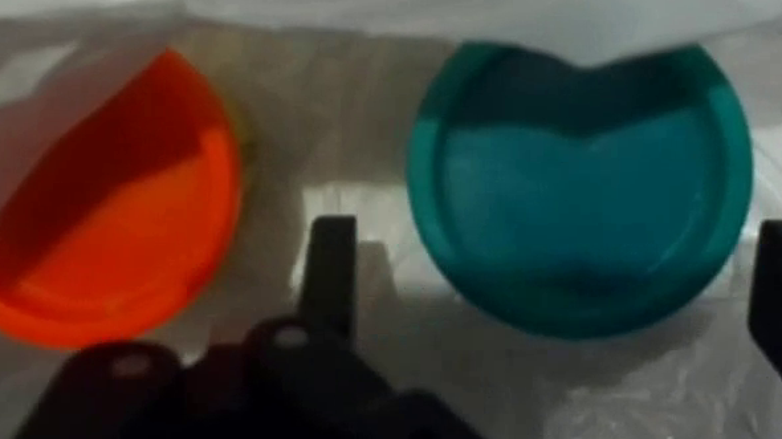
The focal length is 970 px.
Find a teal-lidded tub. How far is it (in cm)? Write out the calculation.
Position in the image: (583, 194)
Edge pixels: (408, 189), (751, 195)
Size in the image = √((751 - 408)² + (195 - 189)²) = 343 px
Physical size ≈ 5.8 cm
Distance from the camera = focal length × physical size / size in the image = 970 × 5.8 / 343 = 16.4 cm
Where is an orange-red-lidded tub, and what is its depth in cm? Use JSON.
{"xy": [131, 247], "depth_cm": 17.9}
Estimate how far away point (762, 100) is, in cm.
18.8
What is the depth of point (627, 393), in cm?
19.5
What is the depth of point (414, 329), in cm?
19.7
